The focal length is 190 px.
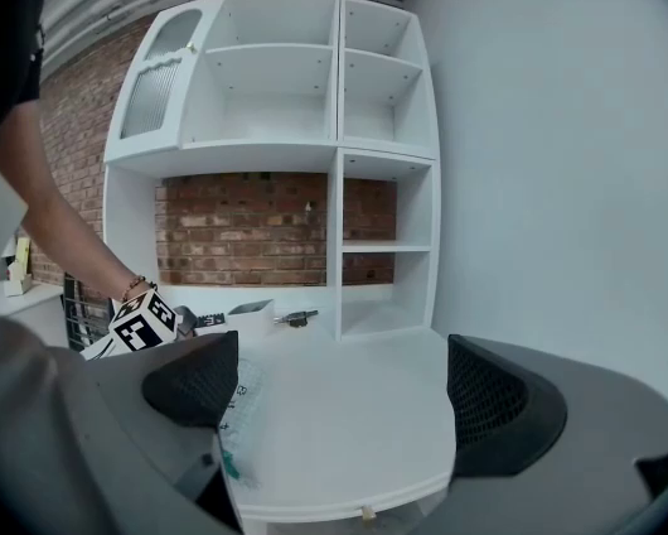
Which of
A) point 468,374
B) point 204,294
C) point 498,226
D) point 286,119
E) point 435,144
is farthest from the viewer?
point 204,294

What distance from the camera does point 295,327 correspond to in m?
0.58

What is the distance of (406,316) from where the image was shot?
2.046ft

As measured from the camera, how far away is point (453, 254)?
563 millimetres

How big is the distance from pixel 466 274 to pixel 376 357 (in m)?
0.37

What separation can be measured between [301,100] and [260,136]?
218mm

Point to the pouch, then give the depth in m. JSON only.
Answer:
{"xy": [238, 411], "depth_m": 0.246}

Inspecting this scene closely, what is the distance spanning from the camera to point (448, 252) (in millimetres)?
585

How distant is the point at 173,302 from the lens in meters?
0.63

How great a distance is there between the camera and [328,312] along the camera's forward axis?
690mm

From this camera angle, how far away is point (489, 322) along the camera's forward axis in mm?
431

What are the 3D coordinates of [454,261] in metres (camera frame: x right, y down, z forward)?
(0.393, -0.012, 0.559)

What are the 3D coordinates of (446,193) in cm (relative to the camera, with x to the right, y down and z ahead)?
(39.1, -24.9, 56.6)

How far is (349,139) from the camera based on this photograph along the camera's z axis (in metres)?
0.41

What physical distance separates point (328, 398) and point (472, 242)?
549mm

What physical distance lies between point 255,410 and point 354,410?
0.17 m

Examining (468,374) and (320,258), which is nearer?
(468,374)

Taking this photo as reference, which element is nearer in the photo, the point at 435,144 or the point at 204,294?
the point at 435,144
